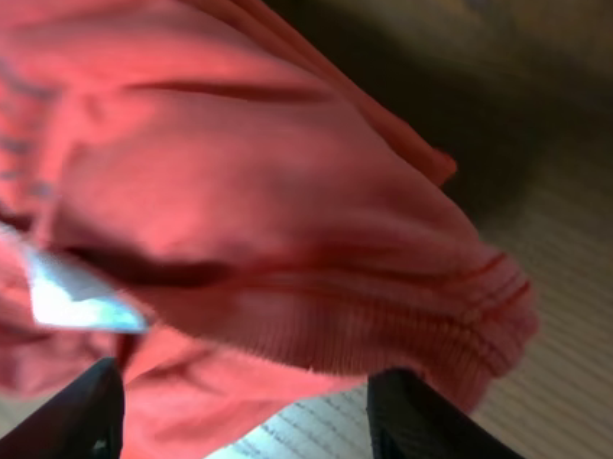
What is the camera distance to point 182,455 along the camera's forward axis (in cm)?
14.5

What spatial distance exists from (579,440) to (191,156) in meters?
0.163

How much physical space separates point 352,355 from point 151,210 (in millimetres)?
56

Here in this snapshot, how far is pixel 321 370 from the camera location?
10.1 centimetres

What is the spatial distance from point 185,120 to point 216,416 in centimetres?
8.4

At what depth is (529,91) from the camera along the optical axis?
0.512 ft

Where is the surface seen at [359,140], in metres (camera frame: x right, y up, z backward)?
(0.012, 0.020, -0.110)

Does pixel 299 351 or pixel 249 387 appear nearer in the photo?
pixel 299 351

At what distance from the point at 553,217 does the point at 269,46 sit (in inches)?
4.15

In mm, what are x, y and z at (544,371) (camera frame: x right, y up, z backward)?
(79, -48, -171)

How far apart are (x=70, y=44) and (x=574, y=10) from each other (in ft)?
0.478

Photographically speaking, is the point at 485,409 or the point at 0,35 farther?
the point at 485,409

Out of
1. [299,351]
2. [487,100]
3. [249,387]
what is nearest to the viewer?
[299,351]

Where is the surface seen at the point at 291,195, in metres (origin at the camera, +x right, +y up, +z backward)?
(-0.004, 0.008, -0.105)

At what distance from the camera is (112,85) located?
111 millimetres

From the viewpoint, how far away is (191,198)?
10.4cm

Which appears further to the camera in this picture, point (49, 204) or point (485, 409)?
point (485, 409)

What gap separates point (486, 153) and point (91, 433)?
0.463 ft

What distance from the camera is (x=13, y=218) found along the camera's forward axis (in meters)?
0.126

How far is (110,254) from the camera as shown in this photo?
11.1 cm

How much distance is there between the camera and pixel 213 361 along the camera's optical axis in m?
0.120

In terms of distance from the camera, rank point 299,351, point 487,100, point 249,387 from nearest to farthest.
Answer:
point 299,351
point 249,387
point 487,100

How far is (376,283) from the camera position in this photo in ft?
0.357
